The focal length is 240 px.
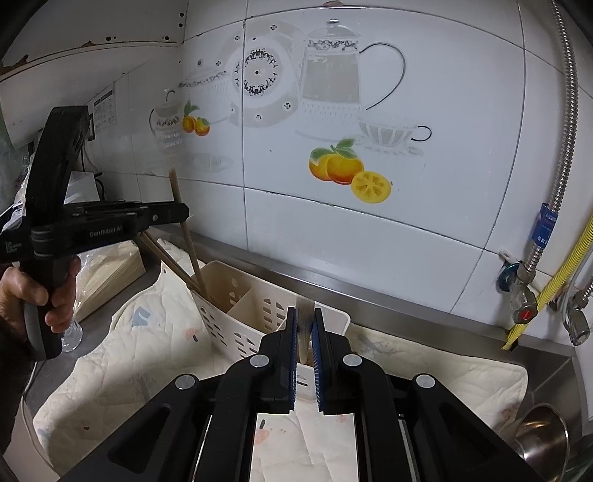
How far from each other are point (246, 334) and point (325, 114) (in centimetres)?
25.5

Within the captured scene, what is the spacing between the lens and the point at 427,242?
0.832 feet

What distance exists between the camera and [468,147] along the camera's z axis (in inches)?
7.21

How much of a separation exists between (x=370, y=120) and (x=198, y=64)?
0.263 m

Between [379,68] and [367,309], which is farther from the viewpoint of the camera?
[367,309]

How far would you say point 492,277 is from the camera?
8.89 inches

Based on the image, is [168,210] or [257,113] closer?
[168,210]

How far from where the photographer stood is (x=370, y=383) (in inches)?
2.42

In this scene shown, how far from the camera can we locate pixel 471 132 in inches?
6.87

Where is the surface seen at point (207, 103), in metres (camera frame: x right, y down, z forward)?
(-0.130, -0.202, 0.290)

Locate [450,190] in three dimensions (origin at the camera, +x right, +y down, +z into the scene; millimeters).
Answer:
(165, -57, 214)

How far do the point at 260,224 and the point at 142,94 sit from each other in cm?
36.4

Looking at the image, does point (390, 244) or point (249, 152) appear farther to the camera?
point (249, 152)

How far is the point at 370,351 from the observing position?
1.038 feet

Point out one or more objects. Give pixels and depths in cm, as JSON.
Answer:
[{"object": "quilted cloth", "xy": [119, 363], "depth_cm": 28.4}]

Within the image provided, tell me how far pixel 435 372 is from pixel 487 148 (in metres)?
0.313

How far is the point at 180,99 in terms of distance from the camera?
0.996 feet

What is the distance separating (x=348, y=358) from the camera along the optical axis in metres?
0.076
